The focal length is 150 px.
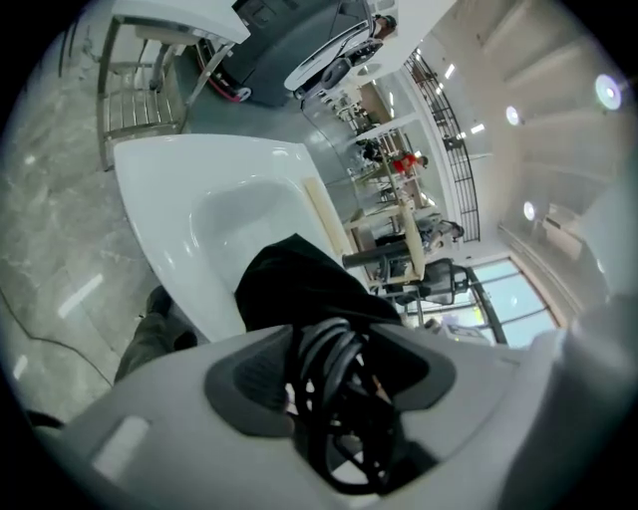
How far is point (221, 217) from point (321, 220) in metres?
0.231

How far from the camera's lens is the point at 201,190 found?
14.9 cm

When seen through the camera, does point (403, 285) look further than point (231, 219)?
Yes

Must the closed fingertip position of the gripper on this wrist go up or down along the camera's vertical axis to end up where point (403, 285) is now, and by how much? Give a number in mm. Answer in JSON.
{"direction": "down", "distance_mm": 308}

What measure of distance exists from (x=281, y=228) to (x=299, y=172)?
14.5cm

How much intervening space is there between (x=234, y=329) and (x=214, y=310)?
3.3 cm

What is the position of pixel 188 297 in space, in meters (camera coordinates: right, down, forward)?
(-0.142, 0.046, 0.120)

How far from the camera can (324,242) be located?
15.01 inches

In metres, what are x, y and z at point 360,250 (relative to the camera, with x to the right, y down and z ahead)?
(0.176, -0.013, 0.765)

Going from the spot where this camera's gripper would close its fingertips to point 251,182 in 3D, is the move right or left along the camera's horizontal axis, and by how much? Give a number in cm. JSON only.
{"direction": "left", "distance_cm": 13.2}

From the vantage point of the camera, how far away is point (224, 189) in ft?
0.587

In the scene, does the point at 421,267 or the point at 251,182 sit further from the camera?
the point at 421,267

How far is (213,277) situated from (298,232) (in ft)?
0.781

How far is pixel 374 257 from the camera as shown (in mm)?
389

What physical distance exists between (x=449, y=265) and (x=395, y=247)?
136.1cm

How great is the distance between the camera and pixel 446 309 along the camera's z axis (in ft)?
12.560

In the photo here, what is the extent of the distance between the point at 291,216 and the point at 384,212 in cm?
44.2

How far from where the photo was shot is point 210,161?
0.522 ft

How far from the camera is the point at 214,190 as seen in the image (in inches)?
6.50

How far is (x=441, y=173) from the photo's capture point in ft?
13.461

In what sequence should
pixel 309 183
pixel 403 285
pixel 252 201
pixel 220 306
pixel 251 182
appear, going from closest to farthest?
1. pixel 220 306
2. pixel 251 182
3. pixel 252 201
4. pixel 309 183
5. pixel 403 285

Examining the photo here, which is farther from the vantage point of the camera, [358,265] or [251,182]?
[358,265]

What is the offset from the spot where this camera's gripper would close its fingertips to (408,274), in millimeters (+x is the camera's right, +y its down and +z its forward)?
(391, 51, 568)

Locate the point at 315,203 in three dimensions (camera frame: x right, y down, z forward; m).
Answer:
(-0.027, -0.124, 0.366)

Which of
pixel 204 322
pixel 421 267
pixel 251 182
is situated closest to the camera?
pixel 204 322

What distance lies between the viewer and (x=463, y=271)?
3.860 feet

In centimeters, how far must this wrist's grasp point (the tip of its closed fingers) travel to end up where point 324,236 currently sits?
28.9
